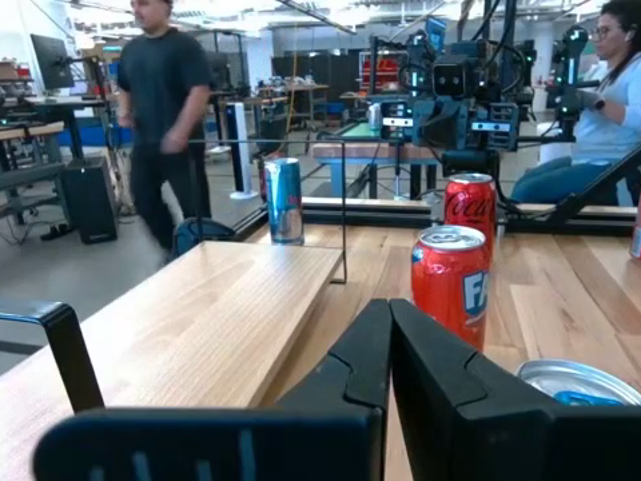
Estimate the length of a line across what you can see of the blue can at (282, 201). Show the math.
Physical size: about 5.2 cm
Edges: (266, 202), (301, 201)
Size in the image = sqrt((301 - 266)^2 + (202 - 201)^2) = 35 px
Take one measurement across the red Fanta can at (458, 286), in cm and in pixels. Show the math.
Physical size: about 5.9 cm
Edges: (411, 286), (486, 286)
Size in the image = 486 - 411 = 75 px
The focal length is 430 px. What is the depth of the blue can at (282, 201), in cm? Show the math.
Depth = focal length * physical size / size in the image = 430 * 5.2 / 35 = 63.9 cm
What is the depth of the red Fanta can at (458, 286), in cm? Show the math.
Depth = focal length * physical size / size in the image = 430 * 5.9 / 75 = 33.8 cm
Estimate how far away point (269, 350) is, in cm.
34.5
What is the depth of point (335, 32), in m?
4.26
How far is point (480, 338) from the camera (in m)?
0.37
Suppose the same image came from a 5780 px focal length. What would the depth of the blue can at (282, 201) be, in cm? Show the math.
Depth = focal length * physical size / size in the image = 5780 * 5.2 / 35 = 858.7 cm
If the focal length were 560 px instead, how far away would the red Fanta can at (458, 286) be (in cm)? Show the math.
Depth = focal length * physical size / size in the image = 560 * 5.9 / 75 = 44.1 cm
